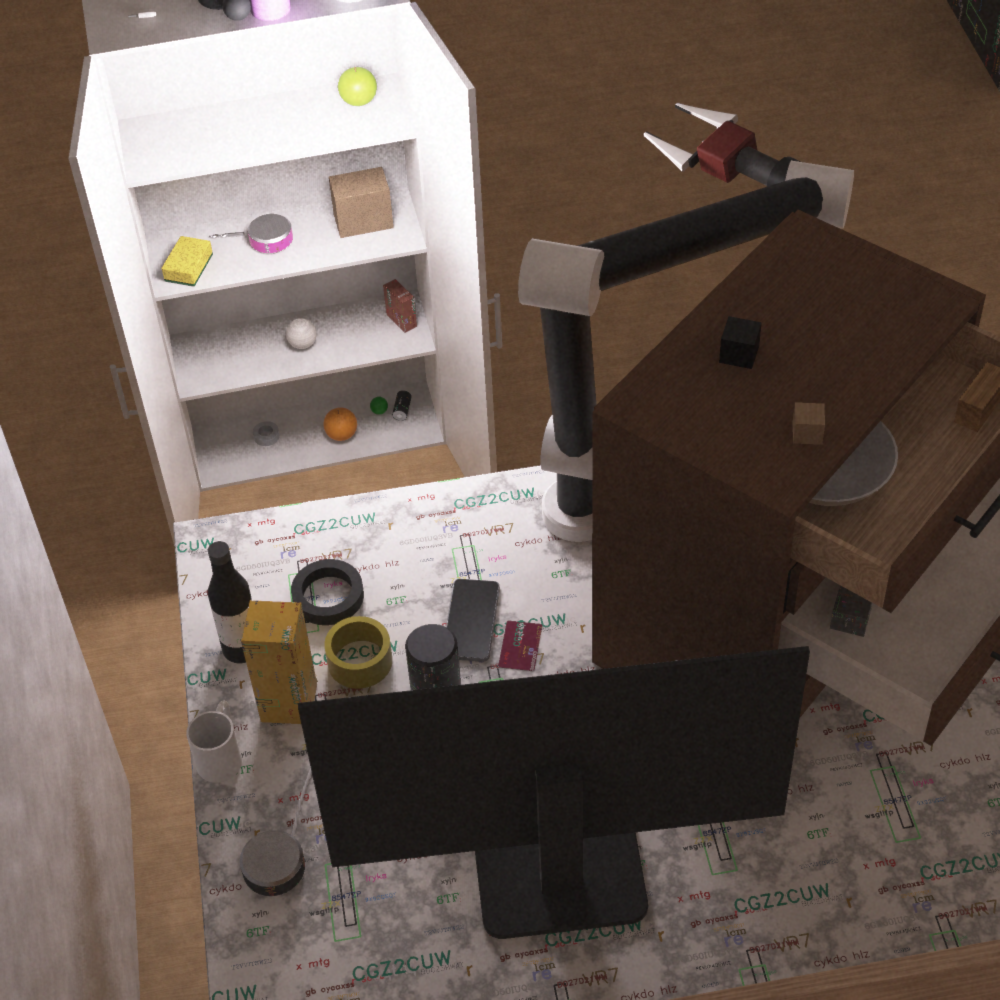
I'd like to know which is nearer the camera: the bottle seen at [228, 601] or the block seen at [808, 423]. Use a full sentence.
Comparing how far the bottle seen at [228, 601] and the block seen at [808, 423] are from the camera, the nearer is the block.
Would the cube seen at [740, 342] be more than 5 m from the camera in this shot?
No.
Find the distance between the can seen at [272, 863] and the camera. (in meters) Use a full sentence.
The scene depth at the can seen at [272, 863] is 2.45 m.
